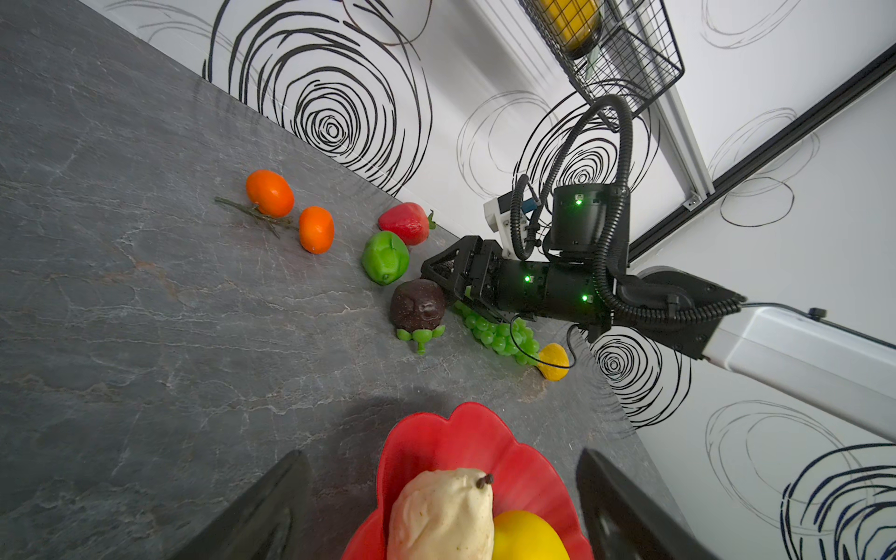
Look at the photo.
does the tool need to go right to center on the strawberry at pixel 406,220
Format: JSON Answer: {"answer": false}
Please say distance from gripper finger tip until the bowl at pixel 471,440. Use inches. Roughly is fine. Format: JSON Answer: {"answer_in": 8}
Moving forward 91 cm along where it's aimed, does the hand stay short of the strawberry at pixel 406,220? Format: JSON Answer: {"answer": false}
